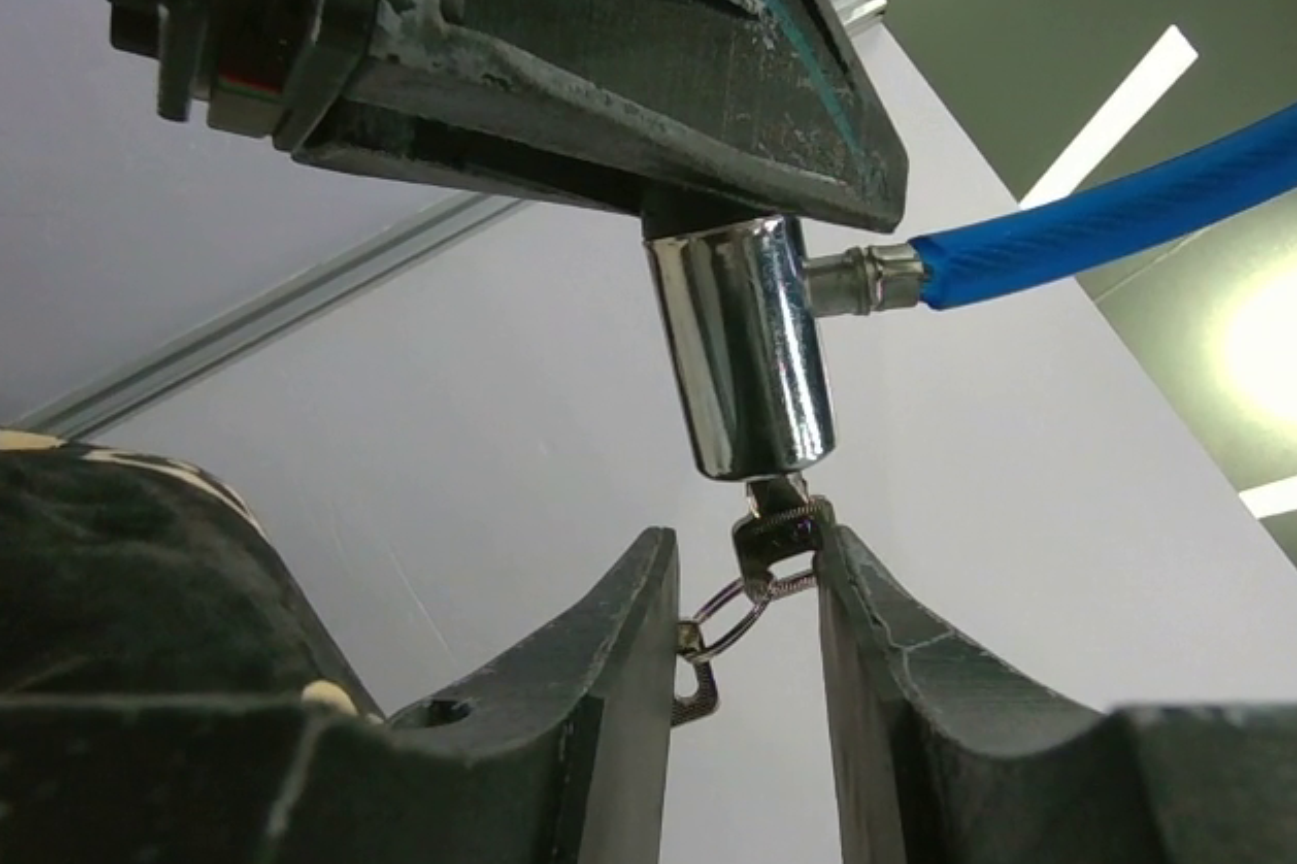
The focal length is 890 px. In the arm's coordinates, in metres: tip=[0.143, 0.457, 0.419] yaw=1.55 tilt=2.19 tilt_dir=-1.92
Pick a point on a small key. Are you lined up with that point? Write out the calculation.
Small key: pixel (780, 524)
Spot straight below the gripper: (738, 547)
Gap right in the image ≈ 0.003 m
Gap up in the image ≈ -0.007 m (measured parallel to the ground, though from here the point appears above the landing spot)
Image right, in the arm's axes = (cos(yaw), sin(yaw)) = (cos(1.55), sin(1.55)) = (0.021, 1.000)
Image up, in the arm's axes = (-sin(yaw), cos(yaw)) = (-1.000, 0.021)
Move = gap right × image right + gap up × image up = 0.003 × (0.021, 1.000) + (-0.007) × (-1.000, 0.021) = (0.007, 0.003) m
Target = tip + move = (0.143, 0.457) + (0.007, 0.003) = (0.150, 0.460) m
Distance to move = √(0.007² + 0.003²) = 0.008 m
Lined up (within 0.02 m)? 0.008 < 0.02, so yes
